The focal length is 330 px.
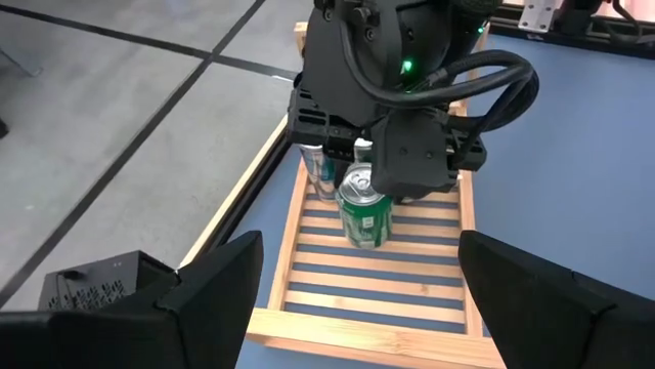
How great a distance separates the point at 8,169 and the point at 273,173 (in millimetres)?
2227

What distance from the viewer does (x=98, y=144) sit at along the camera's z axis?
1.893 m

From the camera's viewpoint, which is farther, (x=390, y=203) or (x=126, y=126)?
(x=126, y=126)

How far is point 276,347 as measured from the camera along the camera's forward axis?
402mm

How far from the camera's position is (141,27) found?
2449mm

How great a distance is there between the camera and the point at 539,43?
1.981 ft

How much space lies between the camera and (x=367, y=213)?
363 mm

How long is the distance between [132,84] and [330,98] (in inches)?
92.74

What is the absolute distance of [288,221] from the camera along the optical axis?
0.476 meters

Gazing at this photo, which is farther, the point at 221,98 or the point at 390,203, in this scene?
the point at 221,98

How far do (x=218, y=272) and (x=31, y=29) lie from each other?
12.405 feet

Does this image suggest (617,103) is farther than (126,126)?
No

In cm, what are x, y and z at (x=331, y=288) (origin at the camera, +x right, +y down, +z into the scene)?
(0.1, 13.2, 43.3)

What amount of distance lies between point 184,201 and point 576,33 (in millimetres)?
1561

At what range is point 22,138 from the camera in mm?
2013

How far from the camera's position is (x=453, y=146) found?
0.836 ft

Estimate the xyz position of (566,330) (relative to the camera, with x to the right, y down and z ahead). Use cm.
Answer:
(4.6, 2.8, 6.5)
